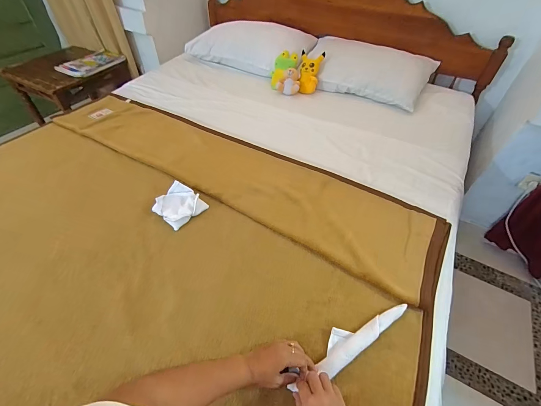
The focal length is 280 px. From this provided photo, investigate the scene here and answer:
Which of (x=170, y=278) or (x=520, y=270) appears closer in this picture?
(x=170, y=278)

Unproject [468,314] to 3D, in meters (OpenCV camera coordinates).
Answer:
(0.867, 0.488, 1.206)

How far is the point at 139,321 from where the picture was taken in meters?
0.608

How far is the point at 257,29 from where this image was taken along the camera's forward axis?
1392 millimetres

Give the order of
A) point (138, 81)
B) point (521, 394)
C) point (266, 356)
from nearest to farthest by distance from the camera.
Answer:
point (266, 356), point (521, 394), point (138, 81)

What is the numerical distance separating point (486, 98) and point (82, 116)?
1991 mm

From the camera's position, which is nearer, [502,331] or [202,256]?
[202,256]

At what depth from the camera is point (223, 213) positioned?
828mm

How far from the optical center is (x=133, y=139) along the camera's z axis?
3.422 feet

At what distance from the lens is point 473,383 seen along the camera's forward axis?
3.378 feet

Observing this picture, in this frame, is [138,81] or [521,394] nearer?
[521,394]

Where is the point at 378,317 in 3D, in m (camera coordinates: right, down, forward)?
(0.241, 0.254, 0.612)

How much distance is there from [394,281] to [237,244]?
0.410m

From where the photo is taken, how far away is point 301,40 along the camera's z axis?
1.452 m

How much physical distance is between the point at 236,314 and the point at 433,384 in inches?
16.71

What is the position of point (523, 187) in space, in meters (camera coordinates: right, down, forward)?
(1.109, -0.067, 1.207)

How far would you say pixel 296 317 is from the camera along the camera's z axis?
0.624 m

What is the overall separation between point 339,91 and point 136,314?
1248mm

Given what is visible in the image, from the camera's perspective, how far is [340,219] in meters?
0.788

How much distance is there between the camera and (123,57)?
167.4 cm

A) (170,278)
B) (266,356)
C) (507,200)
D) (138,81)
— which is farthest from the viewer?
(138,81)

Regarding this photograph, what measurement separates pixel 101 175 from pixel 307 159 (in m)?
0.721

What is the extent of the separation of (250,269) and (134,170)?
0.547m
